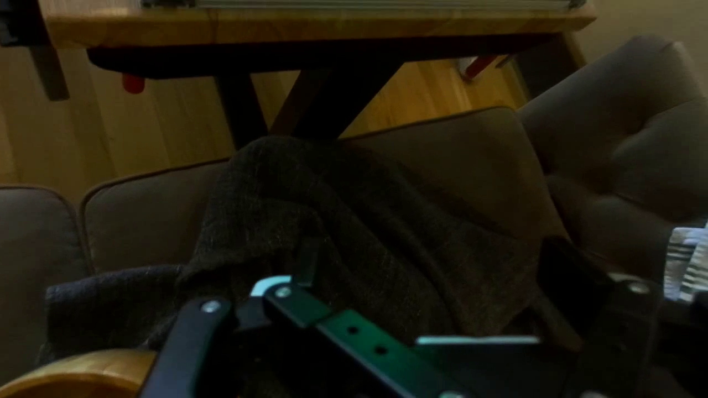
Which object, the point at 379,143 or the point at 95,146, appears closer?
the point at 379,143

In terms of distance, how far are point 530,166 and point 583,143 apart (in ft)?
0.33

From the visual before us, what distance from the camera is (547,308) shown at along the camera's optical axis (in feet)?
2.08

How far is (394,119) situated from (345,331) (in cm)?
124.5

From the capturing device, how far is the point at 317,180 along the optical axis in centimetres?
55.2

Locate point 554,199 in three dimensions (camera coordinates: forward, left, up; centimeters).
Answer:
(83.0, -40.4, 0.4)

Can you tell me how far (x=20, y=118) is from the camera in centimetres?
88.3

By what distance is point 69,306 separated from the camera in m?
0.43

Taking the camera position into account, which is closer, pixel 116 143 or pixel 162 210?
pixel 162 210

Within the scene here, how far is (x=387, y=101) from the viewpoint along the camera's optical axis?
4.294 feet

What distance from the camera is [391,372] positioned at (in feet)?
0.25

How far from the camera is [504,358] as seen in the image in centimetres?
9.2

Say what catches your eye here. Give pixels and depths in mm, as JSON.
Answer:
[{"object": "wood-plank floor", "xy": [155, 121], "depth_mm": 992}]

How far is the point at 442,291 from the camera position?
0.54 meters

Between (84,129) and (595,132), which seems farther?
(84,129)

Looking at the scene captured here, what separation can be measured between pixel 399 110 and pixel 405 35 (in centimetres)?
91.6

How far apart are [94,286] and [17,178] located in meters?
0.59

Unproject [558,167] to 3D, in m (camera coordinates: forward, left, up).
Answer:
(0.827, -0.411, 0.069)
